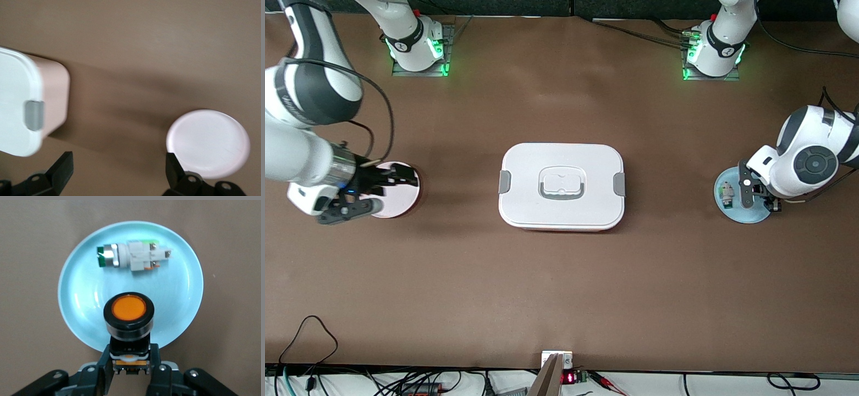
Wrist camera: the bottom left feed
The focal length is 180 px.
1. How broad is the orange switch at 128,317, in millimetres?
24 millimetres
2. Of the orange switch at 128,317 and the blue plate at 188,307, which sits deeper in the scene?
the blue plate
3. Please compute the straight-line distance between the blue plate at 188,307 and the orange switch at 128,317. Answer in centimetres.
16.1 centimetres
